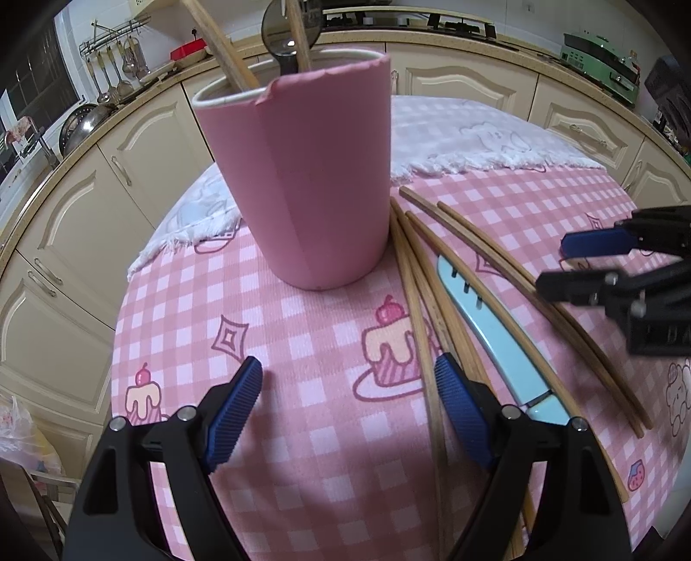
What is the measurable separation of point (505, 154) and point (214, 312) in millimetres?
282

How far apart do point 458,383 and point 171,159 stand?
1.180 m

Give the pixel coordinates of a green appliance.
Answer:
[600, 47]

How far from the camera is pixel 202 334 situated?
0.457 feet

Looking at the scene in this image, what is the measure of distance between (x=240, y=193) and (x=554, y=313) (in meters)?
0.175

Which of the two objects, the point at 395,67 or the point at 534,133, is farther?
the point at 395,67

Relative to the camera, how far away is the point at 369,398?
116 millimetres

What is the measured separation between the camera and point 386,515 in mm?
85

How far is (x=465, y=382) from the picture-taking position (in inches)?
3.53

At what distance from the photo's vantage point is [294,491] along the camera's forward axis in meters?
0.094

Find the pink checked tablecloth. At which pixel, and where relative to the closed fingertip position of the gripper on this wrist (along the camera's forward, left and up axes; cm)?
(302,431), offset (-2.1, 2.1, -3.2)

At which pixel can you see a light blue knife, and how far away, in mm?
(492, 332), 120 mm

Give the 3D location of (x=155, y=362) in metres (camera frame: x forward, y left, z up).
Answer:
(0.131, 0.122, -0.046)

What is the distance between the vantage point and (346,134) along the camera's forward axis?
0.077 m

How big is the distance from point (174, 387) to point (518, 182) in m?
0.300

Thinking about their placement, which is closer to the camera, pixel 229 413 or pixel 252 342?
pixel 229 413

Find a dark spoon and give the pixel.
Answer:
(284, 34)

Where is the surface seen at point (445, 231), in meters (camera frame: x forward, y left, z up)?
(0.162, -0.063, 0.037)

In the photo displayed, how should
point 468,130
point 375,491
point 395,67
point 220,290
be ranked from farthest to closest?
1. point 395,67
2. point 468,130
3. point 220,290
4. point 375,491

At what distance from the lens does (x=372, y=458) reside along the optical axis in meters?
0.101

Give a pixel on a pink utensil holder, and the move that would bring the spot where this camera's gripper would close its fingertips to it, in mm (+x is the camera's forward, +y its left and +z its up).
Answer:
(302, 181), offset (-45, 16, 72)

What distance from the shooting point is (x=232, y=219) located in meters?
0.182
